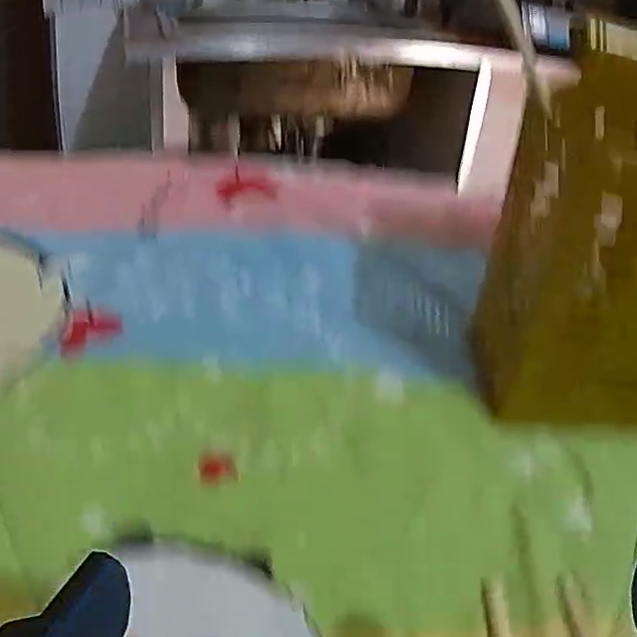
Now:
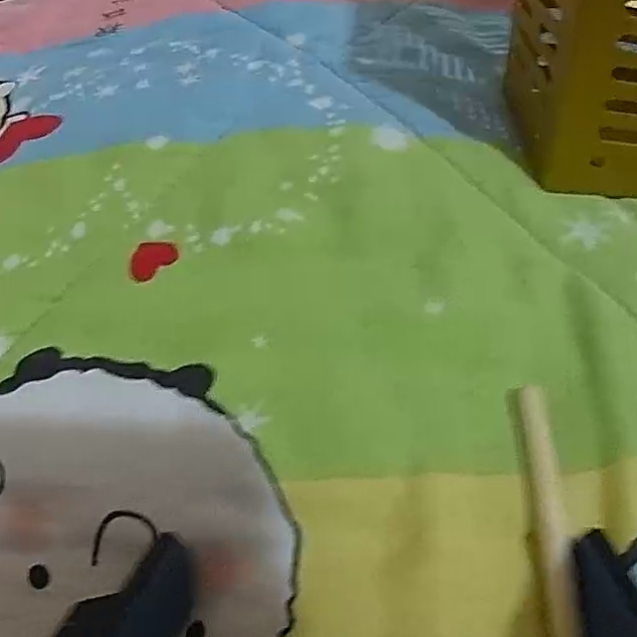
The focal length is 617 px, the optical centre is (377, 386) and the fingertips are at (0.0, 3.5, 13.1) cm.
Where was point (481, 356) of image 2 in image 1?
[450, 555]
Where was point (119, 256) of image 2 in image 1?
[190, 462]
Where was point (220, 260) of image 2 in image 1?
[268, 477]
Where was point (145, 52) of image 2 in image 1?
[186, 266]
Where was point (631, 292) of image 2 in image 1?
[555, 510]
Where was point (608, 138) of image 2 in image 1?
[549, 389]
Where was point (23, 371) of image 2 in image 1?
[121, 541]
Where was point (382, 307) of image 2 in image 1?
[383, 519]
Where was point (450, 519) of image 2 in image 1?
out of view
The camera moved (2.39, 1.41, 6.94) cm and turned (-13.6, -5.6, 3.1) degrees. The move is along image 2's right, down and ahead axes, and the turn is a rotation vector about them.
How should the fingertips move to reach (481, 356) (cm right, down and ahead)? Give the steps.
Same point in image 1: (450, 555)
Lens distortion: too large to triangulate
Depth by eye ≈ 14.1 cm
Right of the camera = (x - centre x) * depth / focal length = (481 - 377) * 14.1 / 617 = 2.4 cm
Down from the camera = (y - centre y) * depth / focal length = (356 - 386) * 14.1 / 617 = -0.7 cm
Offset = (right, down, depth) - fingertips = (2.4, -0.7, 14.1) - (0.0, 3.5, 13.1) = (2.4, -4.2, 1.0) cm
Is that point where the fingertips would close? no
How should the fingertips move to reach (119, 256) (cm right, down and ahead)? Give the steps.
Same point in image 1: (190, 462)
Lens distortion: too large to triangulate
Depth by eye ≈ 15.8 cm
Right of the camera ≈ -7.1 cm
Down from the camera ≈ -3.6 cm
Offset = (right, down, depth) - fingertips = (-7.1, -3.6, 15.8) - (0.0, 3.5, 13.1) = (-7.1, -7.1, 2.7) cm
Is that point where the fingertips would close? no
